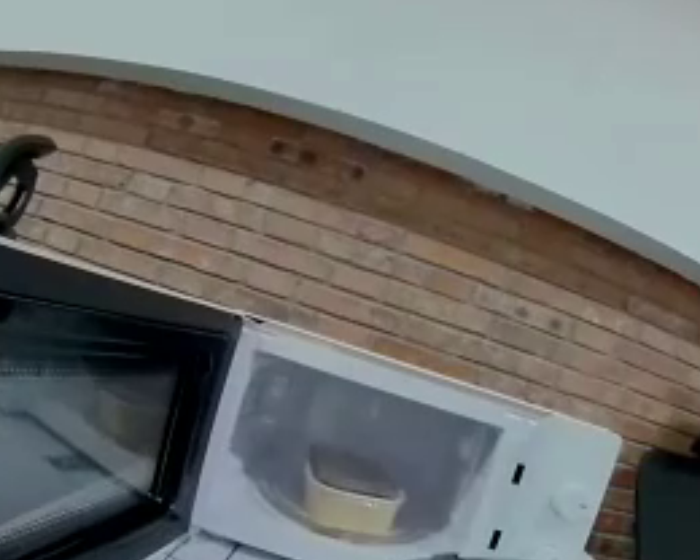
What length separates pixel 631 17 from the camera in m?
0.804

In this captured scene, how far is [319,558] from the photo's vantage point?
0.378m

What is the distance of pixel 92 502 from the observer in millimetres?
269

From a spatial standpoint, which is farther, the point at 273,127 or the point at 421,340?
the point at 273,127

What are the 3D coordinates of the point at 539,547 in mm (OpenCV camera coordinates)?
(187, 274, 325)

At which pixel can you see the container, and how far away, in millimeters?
(351, 494), 406 millimeters

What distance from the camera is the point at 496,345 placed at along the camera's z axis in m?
0.830

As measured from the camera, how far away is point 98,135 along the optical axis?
3.304 ft

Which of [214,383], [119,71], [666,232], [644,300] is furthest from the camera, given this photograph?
[119,71]

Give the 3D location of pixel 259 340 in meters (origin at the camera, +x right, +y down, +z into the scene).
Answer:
(-0.093, 0.060, 0.419)

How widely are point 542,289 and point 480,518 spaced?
0.612 m

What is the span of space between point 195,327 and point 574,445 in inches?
14.79

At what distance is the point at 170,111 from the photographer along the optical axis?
99.6cm

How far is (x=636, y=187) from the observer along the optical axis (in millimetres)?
734

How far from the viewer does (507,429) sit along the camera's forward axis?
383 mm

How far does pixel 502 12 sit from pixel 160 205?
885 mm

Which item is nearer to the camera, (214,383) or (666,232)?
(214,383)

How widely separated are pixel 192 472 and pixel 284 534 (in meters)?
0.118
